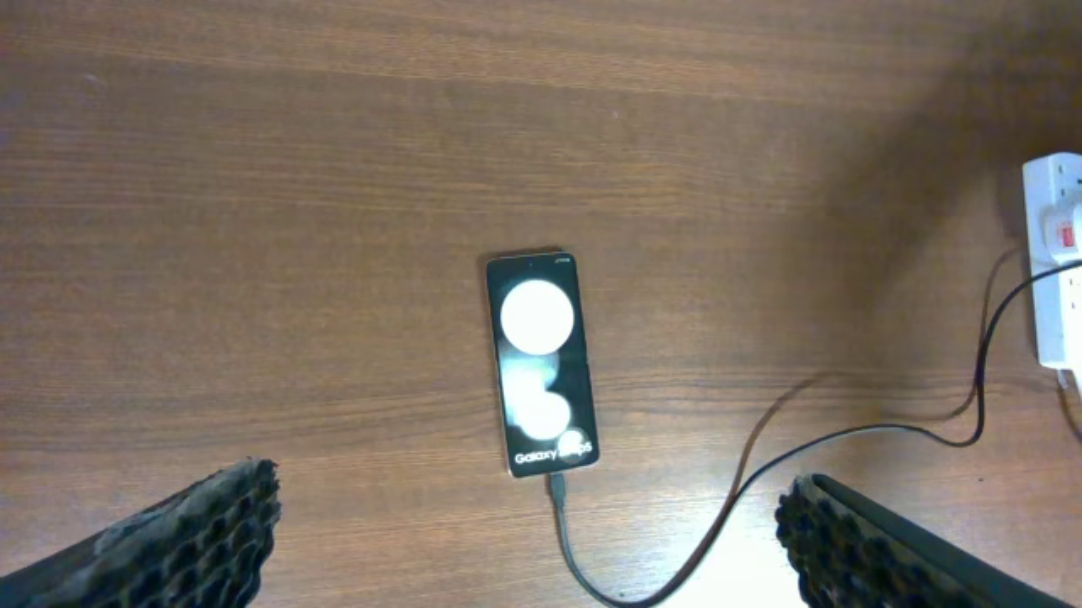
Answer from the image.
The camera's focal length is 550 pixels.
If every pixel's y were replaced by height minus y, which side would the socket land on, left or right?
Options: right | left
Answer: right
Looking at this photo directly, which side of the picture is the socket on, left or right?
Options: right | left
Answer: right
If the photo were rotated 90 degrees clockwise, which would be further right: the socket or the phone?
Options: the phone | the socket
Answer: the socket
